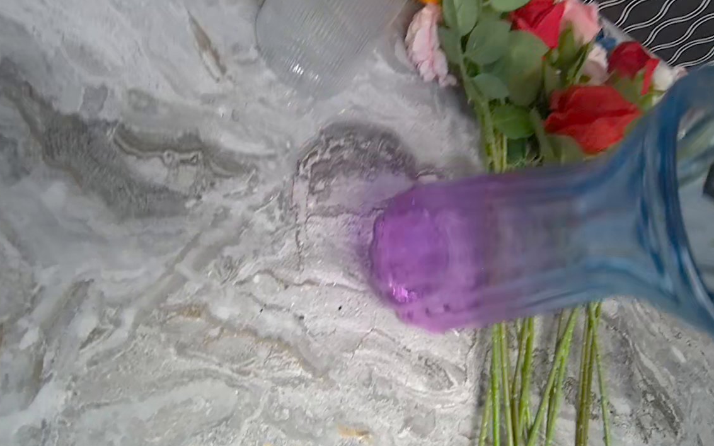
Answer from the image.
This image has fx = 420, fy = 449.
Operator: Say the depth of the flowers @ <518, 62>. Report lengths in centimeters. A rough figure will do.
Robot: Roughly 38 cm
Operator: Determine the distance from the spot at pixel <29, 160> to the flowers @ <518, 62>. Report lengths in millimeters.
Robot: Roughly 372 mm
